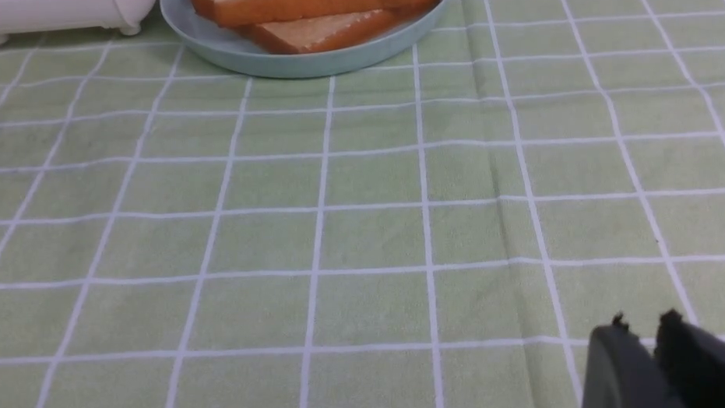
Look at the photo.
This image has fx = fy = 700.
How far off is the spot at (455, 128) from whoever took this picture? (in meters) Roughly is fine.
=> around 0.36m
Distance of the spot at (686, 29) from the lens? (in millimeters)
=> around 416mm
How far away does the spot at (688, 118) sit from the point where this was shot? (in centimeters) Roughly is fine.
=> around 35cm
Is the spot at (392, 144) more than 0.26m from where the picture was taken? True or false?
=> true
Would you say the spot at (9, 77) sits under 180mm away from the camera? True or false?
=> false
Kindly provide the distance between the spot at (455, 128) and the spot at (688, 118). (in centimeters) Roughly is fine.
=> around 11cm
